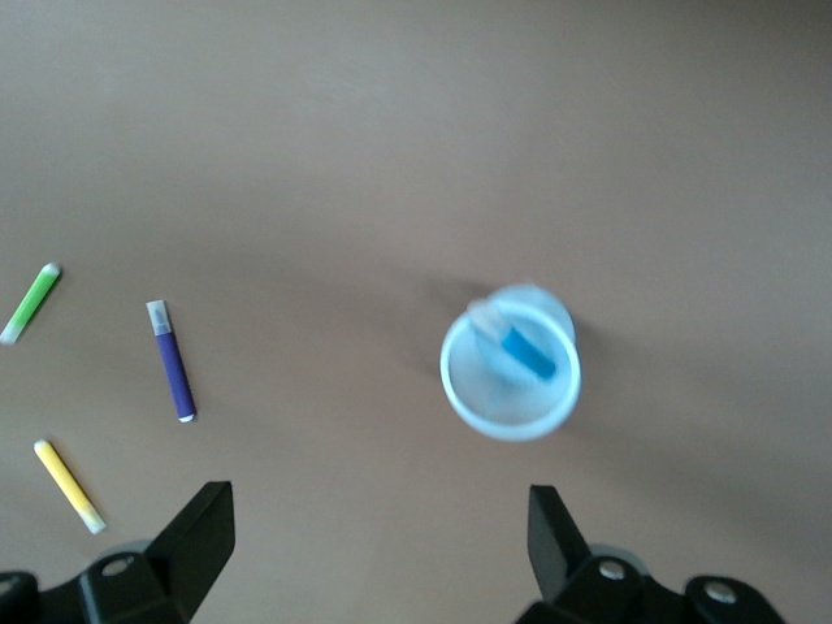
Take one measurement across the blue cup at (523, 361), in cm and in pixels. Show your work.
Real size: about 8.9 cm
Edges: (441, 374), (578, 354)
Size in the image = sqrt((578 - 441)^2 + (374 - 354)^2) = 138 px
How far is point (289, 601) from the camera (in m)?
0.552
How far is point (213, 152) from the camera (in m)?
0.471
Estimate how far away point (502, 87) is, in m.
0.382
